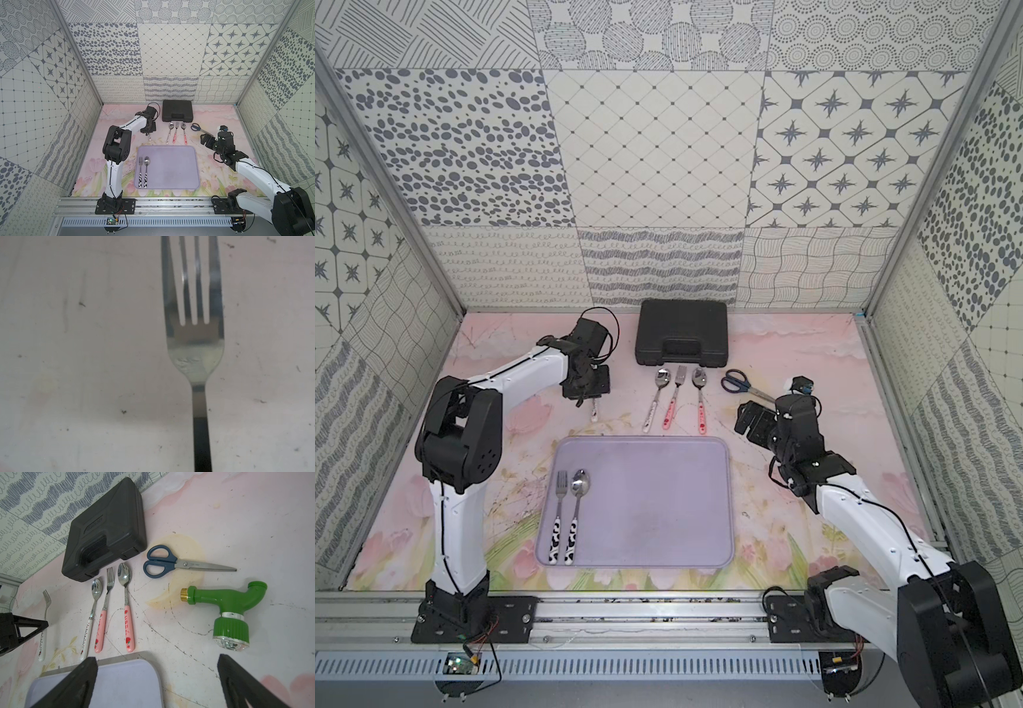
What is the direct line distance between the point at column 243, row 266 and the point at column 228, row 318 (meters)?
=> 0.028
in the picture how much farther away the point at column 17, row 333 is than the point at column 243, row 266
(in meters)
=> 0.024
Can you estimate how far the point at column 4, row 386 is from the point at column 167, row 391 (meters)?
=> 0.088
